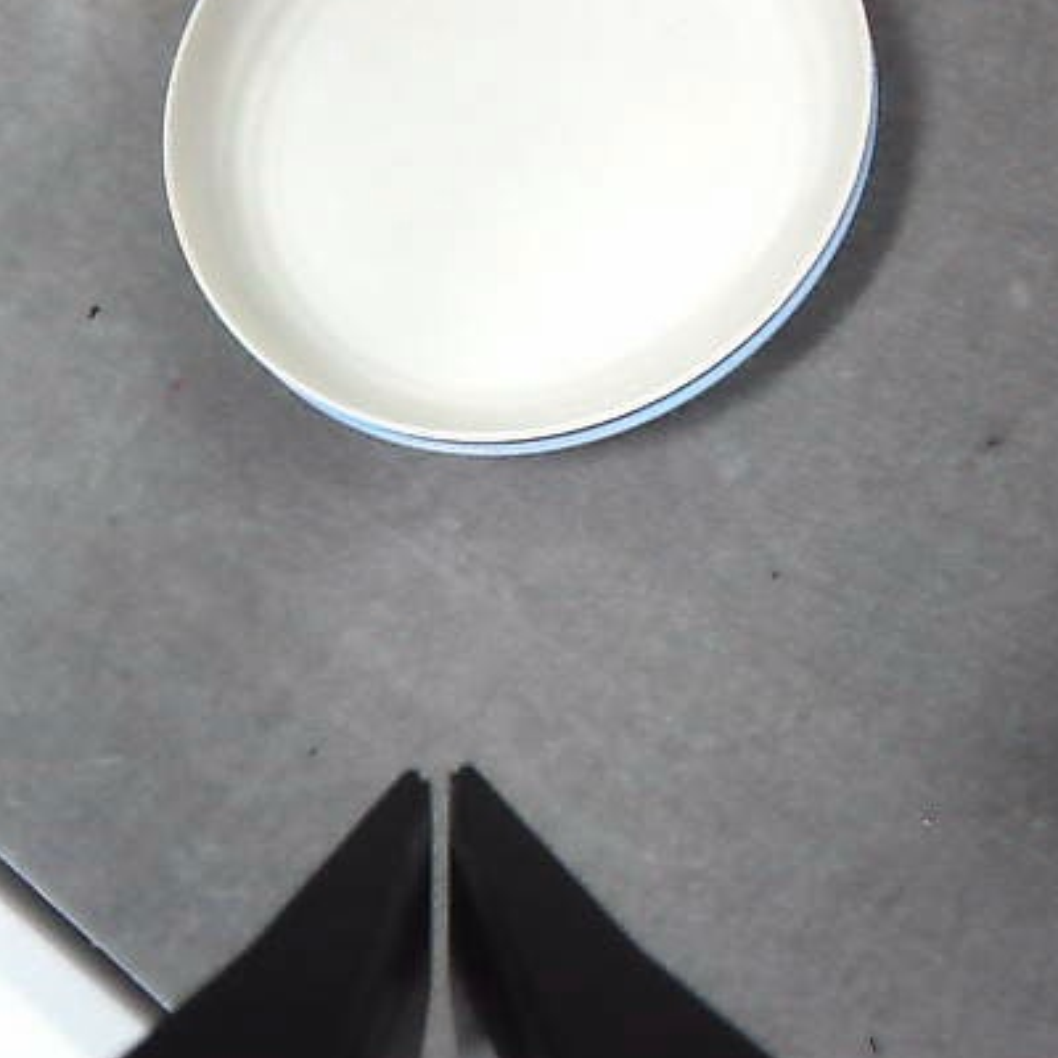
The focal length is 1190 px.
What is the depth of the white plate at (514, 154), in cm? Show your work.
Physical size: about 20.2 cm
Opposite edges: (167, 170), (863, 170)
Size in the image = 863 - 167 = 696 px
Distance = focal length * physical size / size in the image = 1190 * 20.2 / 696 = 34.5 cm
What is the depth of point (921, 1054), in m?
0.284
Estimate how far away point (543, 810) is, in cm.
31.9
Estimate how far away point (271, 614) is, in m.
0.354
